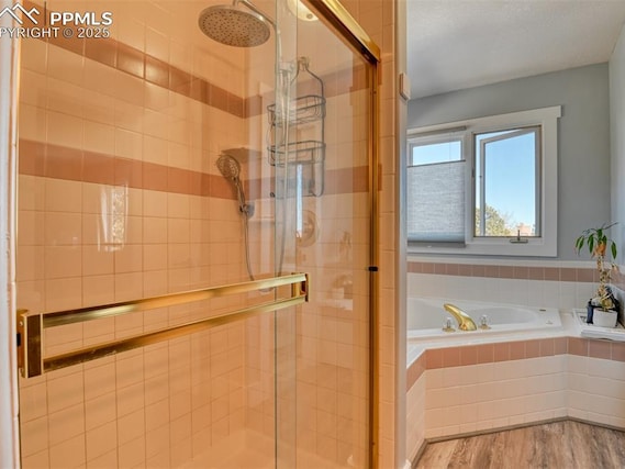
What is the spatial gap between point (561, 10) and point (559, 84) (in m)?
0.84

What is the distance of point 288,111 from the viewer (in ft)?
4.76

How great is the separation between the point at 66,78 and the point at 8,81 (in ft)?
3.43

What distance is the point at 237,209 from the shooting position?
176cm

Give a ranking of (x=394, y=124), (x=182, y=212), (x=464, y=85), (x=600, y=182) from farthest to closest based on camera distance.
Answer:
(x=464, y=85) → (x=600, y=182) → (x=182, y=212) → (x=394, y=124)

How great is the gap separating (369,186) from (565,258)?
6.97 feet

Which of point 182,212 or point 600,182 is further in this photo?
point 600,182

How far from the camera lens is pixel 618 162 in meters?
2.23

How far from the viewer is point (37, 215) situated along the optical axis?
3.66 feet

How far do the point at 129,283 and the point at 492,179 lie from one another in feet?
9.17

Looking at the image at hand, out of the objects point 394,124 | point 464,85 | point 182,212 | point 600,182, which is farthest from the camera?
point 464,85

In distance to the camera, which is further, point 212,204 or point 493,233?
point 493,233

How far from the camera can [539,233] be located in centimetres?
270

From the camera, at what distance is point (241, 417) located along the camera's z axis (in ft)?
5.71

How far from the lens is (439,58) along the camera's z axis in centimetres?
253

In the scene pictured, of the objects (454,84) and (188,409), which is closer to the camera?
(188,409)

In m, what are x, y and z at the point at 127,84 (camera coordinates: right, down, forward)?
(-0.72, -0.59, 1.38)

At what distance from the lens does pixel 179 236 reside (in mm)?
1590

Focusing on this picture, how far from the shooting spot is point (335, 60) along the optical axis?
1.40 m

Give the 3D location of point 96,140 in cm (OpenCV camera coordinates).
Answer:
(-78, -34, 129)

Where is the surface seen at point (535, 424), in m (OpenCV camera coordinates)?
(1.30, 1.11, 1.97)

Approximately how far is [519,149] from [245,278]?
2.50 m

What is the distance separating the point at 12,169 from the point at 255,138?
138 centimetres
